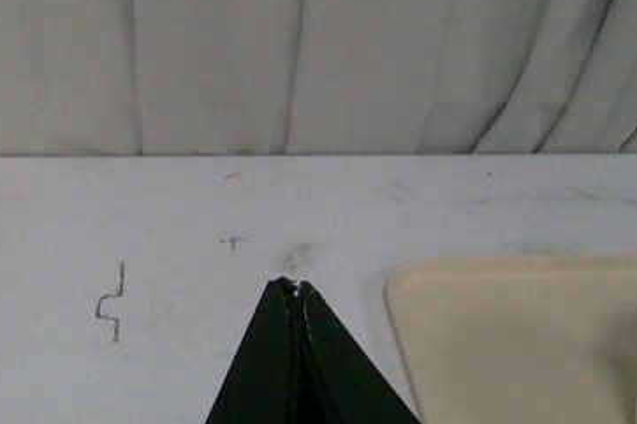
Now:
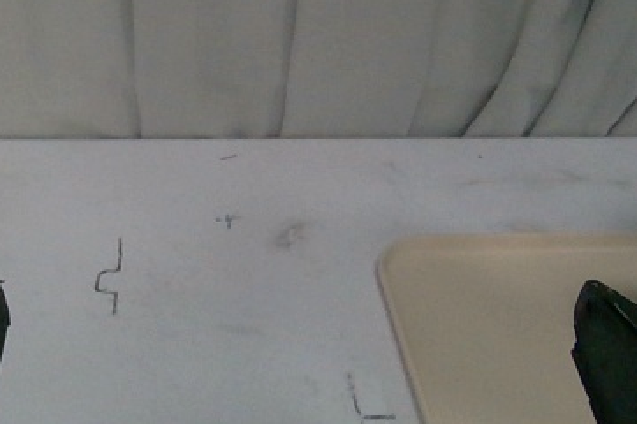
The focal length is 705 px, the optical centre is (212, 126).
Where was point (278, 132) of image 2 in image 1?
[284, 149]
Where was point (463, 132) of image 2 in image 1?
[472, 149]
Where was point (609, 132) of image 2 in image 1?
[621, 149]
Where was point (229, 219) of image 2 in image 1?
[233, 240]
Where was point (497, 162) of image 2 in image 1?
[507, 180]
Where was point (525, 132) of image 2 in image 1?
[535, 149]
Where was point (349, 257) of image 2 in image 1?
[356, 281]
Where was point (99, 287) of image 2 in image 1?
[100, 313]
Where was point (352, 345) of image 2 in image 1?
hidden
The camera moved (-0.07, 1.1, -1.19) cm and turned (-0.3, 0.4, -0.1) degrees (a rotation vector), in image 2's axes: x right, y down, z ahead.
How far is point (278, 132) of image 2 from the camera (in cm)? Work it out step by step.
Match in image 1: (284, 149)
Lens distortion: small
With the camera's turn undone = (284, 149) rotated by (0.3, -0.4, 0.1) degrees = (279, 145)
Shift in y = 145 - 132 = 13 px
Pixels from centre = 145 - 126 = 19 px
Depth = (focal length × move down - pixels from centre × move ahead) / shift = (705 × 1.1 - 19 × (-1.19)) / 13 = (775.5 - (-22.61)) / 13 = 798.11 / 13 = 61.4 cm
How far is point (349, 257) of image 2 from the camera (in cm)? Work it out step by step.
Match in image 1: (356, 281)
Lens distortion: small
With the camera's turn undone = (356, 281) rotated by (0.3, -0.4, 0.1) degrees = (350, 277)
Shift in y = 277 - 257 = 20 px
Pixels from centre = 277 - 126 = 151 px
Depth = (focal length × move down - pixels from centre × move ahead) / shift = (705 × 1.1 - 151 × (-1.19)) / 20 = (775.5 - (-179.69)) / 20 = 955.19 / 20 = 47.8 cm
